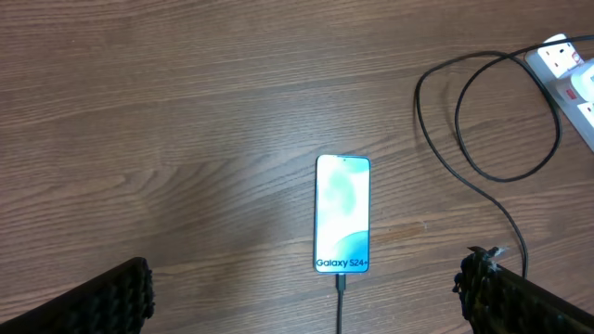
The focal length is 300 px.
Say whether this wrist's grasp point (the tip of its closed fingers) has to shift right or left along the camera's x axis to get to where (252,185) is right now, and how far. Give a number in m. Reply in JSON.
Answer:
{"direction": "left", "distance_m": 0.059}

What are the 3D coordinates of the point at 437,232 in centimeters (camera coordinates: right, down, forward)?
(20.3, 9.4, 43.7)

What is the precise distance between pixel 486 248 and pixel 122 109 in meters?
0.549

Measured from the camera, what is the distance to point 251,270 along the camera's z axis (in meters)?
0.396

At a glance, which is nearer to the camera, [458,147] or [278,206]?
[278,206]

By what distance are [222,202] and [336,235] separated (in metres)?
0.159

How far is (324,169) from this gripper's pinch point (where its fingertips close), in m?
0.321

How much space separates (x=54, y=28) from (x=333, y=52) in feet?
1.219

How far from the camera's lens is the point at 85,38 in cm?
39.1

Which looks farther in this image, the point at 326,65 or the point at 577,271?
the point at 577,271

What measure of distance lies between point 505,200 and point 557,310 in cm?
47.3

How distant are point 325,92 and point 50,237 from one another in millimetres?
398

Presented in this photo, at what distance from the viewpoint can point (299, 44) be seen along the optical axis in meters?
0.432

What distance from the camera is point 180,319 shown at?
0.379m

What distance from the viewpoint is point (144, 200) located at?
1.261 ft

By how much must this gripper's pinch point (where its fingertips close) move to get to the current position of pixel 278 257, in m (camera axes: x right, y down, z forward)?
(-0.024, 0.086, 0.307)

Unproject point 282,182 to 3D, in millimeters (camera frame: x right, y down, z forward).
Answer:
(-21, 20, 412)

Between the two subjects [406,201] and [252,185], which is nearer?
[252,185]

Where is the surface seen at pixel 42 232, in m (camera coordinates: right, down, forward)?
(-0.312, 0.079, 0.365)

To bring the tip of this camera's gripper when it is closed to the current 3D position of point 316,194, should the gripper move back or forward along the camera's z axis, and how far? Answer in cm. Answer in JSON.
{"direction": "forward", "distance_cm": 31.8}

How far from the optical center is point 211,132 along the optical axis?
1.326 feet

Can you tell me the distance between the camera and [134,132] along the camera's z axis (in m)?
0.390

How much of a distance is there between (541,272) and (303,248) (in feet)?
1.216

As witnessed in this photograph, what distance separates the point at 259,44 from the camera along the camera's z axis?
42.4 centimetres

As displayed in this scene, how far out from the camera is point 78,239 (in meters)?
0.370
